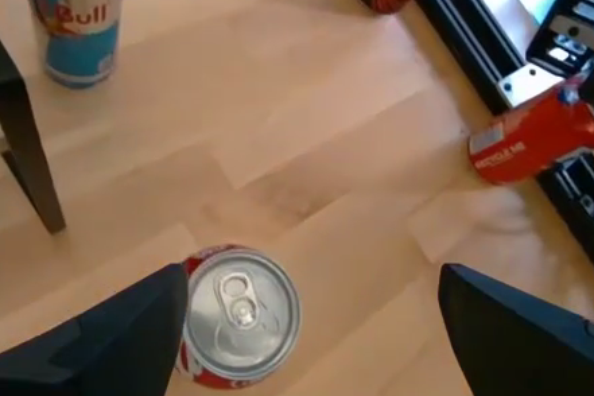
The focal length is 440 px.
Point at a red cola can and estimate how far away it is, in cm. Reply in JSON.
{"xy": [555, 127], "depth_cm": 31.1}
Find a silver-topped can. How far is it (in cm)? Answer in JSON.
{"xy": [244, 317], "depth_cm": 16.2}
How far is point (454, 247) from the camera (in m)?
0.36
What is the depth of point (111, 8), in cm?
22.4
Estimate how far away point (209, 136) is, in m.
0.31
